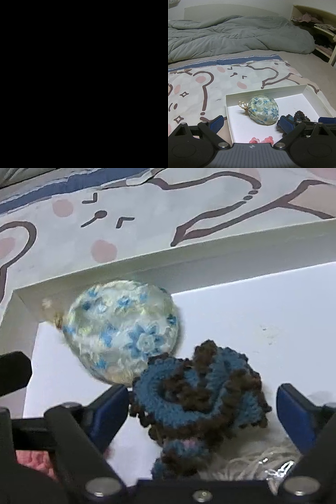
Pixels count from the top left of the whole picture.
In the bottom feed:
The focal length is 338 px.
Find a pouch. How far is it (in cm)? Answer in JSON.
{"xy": [121, 336], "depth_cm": 24.9}
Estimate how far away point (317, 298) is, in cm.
28.0
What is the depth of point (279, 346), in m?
0.256
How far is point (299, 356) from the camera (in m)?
0.248
